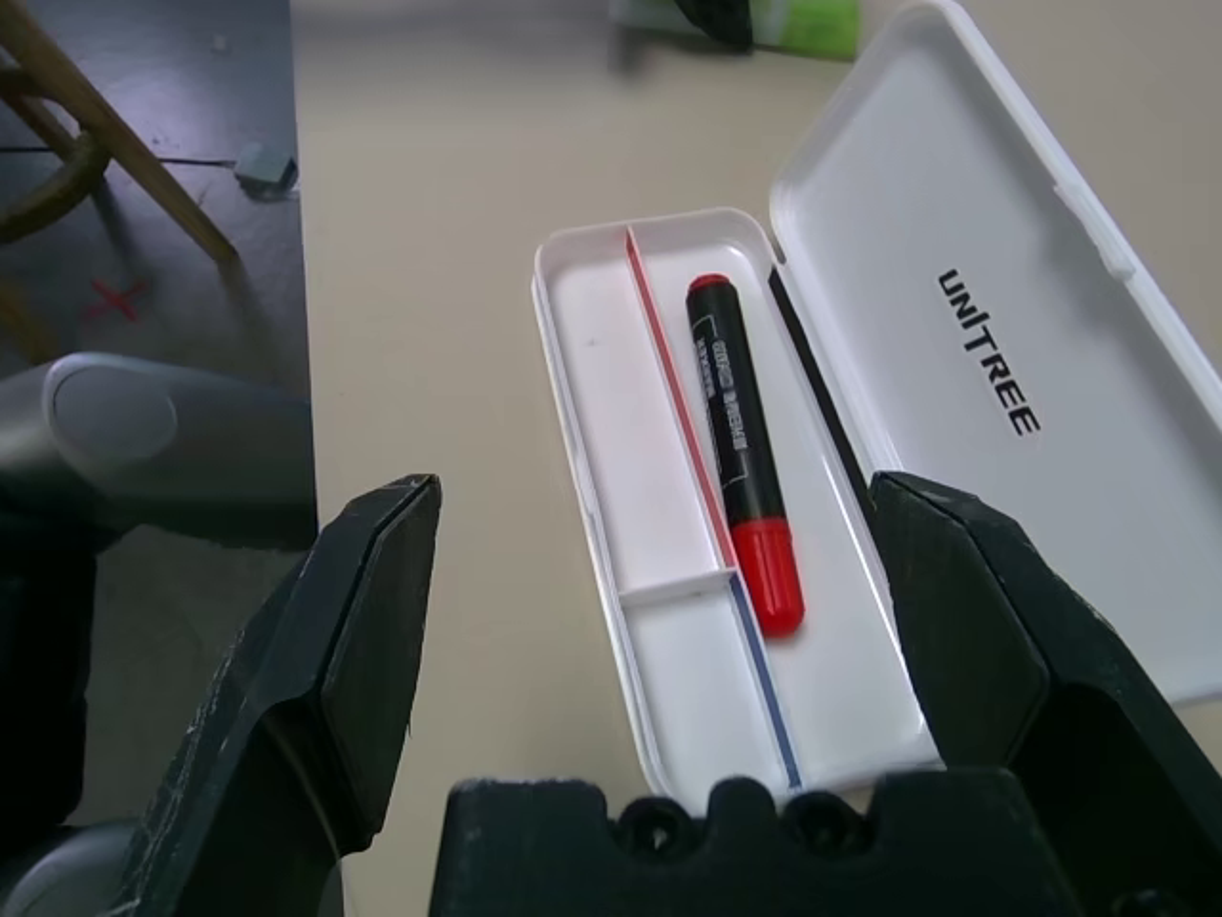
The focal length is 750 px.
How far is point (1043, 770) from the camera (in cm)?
7.9
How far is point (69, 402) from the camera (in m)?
0.365
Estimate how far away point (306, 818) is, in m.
0.080
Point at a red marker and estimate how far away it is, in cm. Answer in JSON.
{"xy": [753, 501], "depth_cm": 22.6}
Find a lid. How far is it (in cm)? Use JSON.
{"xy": [1003, 354], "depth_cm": 19.9}
